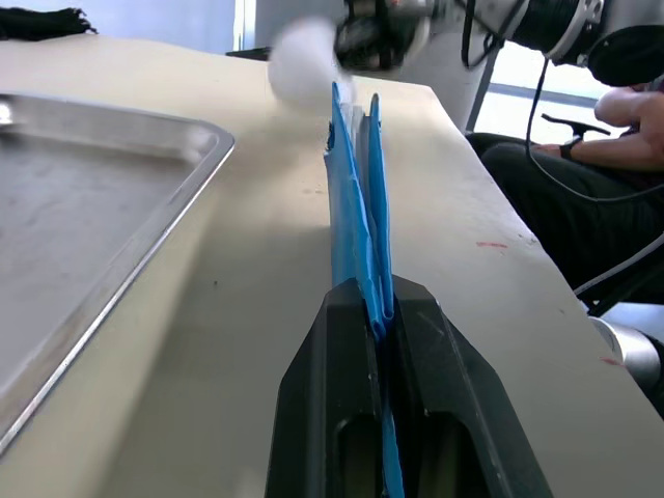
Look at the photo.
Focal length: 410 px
Query: camera distance: the spot at pixel [426, 170] less than the pack at [355, 224]?
Result: No.
Query: More than 7.9 inches between the camera and the spot at pixel [363, 243]?
Result: No.
Query: Now determine: the spot at pixel [174, 303] or the spot at pixel [103, 315], which is farther from the camera?
Result: The spot at pixel [174, 303].
Query: 5 inches: is the spot at pixel [369, 24] farther than that from the camera?
Result: Yes.
Query: Which is more close to camera, the spot at pixel [70, 173] or the spot at pixel [139, 387]?
Result: The spot at pixel [139, 387].
Query: How far are the spot at pixel [70, 173] and the pack at [355, 224] from each other?
Result: 10.0 inches.
Query: For the log: distance between the spot at pixel [363, 243] and the spot at pixel [369, 24]?
Result: 10.1 inches.
